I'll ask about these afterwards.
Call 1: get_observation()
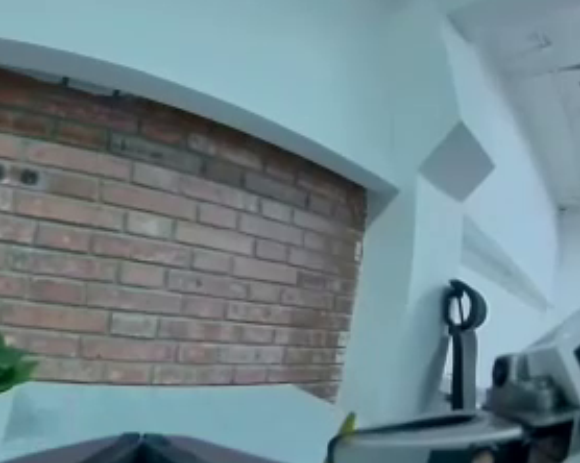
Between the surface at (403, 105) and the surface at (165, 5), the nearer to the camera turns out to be the surface at (165, 5).
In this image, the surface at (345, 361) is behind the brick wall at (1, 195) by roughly 27 inches.
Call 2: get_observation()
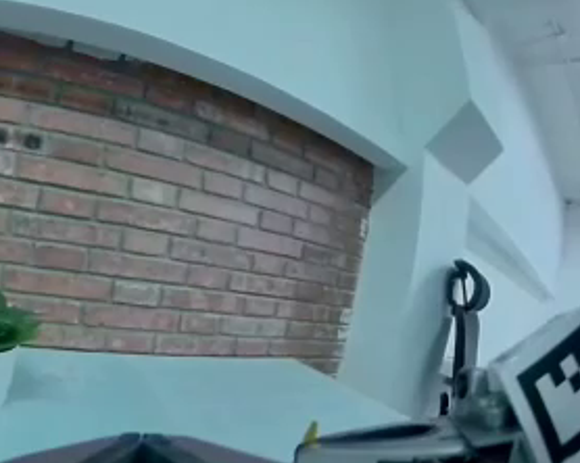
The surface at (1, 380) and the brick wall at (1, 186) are 16 inches apart.
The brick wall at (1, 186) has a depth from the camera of 17 inches.
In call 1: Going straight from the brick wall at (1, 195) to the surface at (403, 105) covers 49 inches.
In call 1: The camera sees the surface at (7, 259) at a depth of 17 inches.
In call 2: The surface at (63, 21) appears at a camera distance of 17 inches.
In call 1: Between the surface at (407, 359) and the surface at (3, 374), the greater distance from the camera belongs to the surface at (407, 359).
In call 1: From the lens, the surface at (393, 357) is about 40 inches away.
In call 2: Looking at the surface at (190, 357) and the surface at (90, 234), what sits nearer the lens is the surface at (90, 234).
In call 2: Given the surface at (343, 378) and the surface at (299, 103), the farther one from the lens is the surface at (343, 378).
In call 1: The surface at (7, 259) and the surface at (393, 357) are 44 inches apart.
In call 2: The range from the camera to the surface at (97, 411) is 14 inches.
